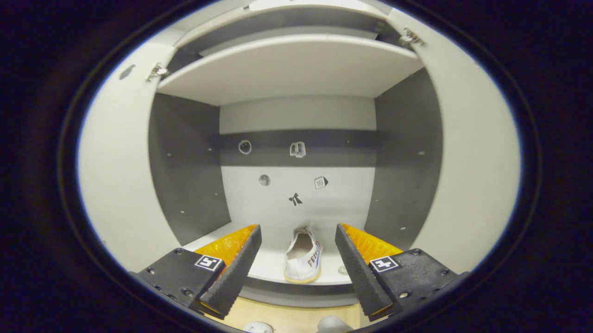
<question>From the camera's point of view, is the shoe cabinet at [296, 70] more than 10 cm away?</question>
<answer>Yes</answer>
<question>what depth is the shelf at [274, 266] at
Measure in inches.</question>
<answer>10.2 in</answer>
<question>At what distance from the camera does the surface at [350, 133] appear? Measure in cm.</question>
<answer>39.6 cm</answer>
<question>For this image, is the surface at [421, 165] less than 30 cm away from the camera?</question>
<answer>Yes</answer>
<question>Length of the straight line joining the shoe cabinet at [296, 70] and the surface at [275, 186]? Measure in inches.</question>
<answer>14.5 in</answer>
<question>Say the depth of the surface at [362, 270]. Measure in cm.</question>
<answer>6.5 cm</answer>
